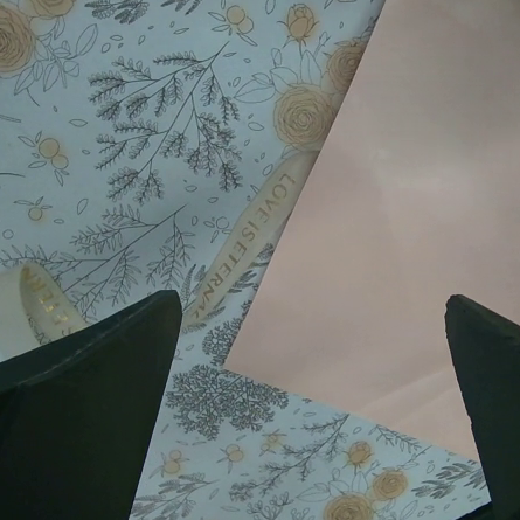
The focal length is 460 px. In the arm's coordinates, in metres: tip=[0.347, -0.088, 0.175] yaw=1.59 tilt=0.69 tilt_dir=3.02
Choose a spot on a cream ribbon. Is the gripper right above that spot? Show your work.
Cream ribbon: at (22, 296)
Where the gripper would land: (288, 228)
Gap right in the picture: about -0.165 m
Gap up in the picture: about -0.037 m
Picture right, in the arm's axes = (cos(yaw), sin(yaw)) = (cos(1.59), sin(1.59)) = (-0.019, 1.000)
Picture up, in the arm's axes = (-sin(yaw), cos(yaw)) = (-1.000, -0.019)
Move = gap right * picture right + gap up * picture up = -0.165 * (-0.019, 1.000) + (-0.037) * (-1.000, -0.019) = (0.040, -0.164) m
Target = tip + move = (0.347, -0.088) + (0.040, -0.164) = (0.387, -0.252) m
Length of the move = sqrt(0.040^2 + (-0.164)^2) = 0.169 m
Lined up (within 0.02 m)? 0.169 >= 0.02, so no
